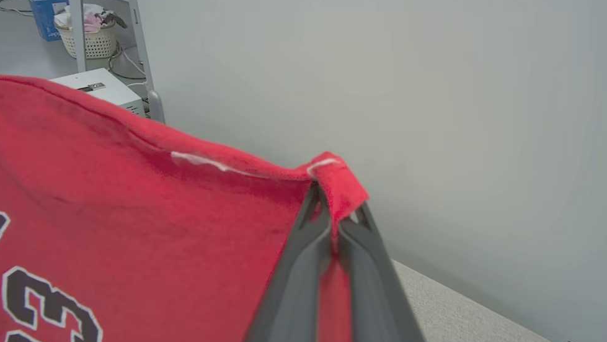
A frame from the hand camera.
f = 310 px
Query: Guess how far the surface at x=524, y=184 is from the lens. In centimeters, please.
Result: 42.3 cm
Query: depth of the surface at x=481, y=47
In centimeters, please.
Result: 36.3 cm
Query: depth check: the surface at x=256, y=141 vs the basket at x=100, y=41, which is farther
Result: the basket at x=100, y=41
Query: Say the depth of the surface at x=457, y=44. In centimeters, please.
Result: 37.6 cm
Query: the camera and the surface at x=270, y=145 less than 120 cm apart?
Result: yes
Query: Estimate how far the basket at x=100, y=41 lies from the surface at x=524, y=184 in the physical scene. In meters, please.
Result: 1.702 m
